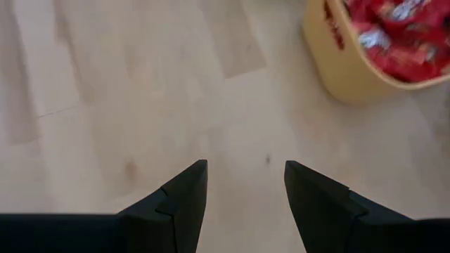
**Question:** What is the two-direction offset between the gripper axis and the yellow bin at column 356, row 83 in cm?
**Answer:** 9.8 cm right, then 2.4 cm up

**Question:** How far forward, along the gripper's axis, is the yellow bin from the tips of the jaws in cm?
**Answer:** Roughly 9.3 cm

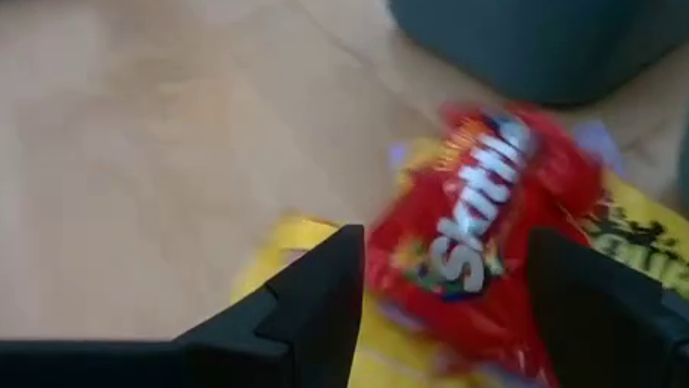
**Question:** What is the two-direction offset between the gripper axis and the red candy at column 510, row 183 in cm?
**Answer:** 1.8 cm right, then 0.6 cm up

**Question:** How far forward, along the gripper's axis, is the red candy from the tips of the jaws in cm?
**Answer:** Roughly 1.8 cm

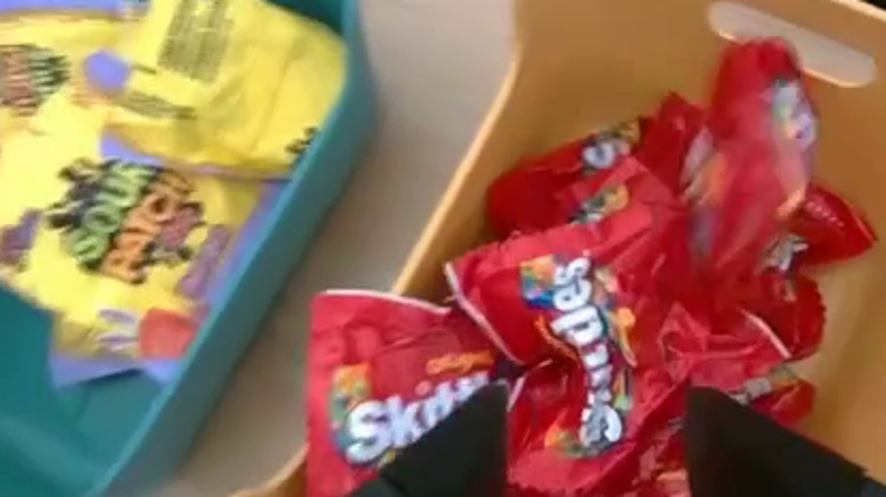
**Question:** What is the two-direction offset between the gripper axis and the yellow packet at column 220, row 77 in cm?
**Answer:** 10.6 cm left, then 4.2 cm up

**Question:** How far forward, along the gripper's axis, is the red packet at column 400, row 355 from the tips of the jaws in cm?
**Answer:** Roughly 6.6 cm

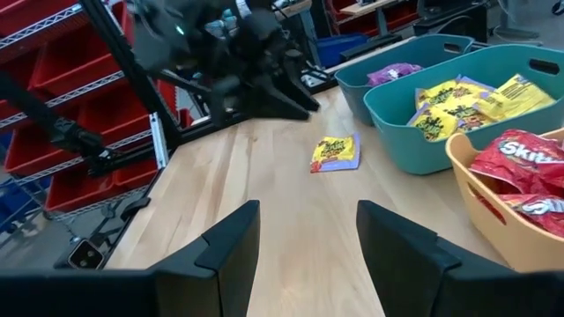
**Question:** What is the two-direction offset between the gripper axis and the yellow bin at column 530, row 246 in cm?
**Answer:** 13.9 cm right, then 5.3 cm down

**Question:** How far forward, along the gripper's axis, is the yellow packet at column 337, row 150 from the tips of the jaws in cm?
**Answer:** Roughly 33.4 cm

